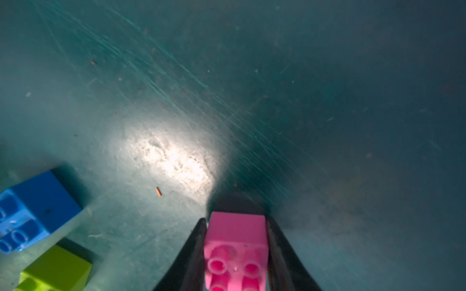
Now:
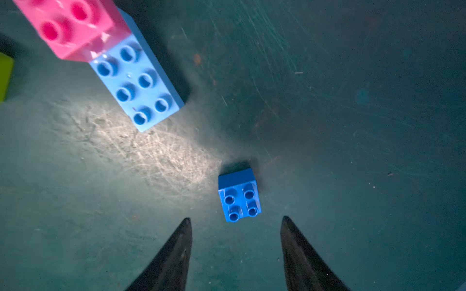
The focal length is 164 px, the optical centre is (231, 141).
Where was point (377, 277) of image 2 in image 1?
out of view
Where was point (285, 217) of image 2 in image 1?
moved
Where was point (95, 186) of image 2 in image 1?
out of view
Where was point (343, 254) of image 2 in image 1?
out of view
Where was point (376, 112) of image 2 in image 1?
out of view
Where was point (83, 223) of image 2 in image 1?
out of view
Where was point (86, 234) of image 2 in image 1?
out of view
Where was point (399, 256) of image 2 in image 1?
out of view
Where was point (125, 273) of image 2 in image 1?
out of view
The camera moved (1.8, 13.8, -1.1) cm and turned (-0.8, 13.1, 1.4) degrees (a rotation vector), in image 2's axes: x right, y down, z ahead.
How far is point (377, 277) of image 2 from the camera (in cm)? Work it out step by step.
Match in image 1: out of view, so can't triangulate
Depth by eye ≈ 22.7 cm
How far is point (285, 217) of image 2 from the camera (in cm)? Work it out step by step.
Match in image 1: it moved, so can't triangulate
Depth by eye ≈ 9.2 cm
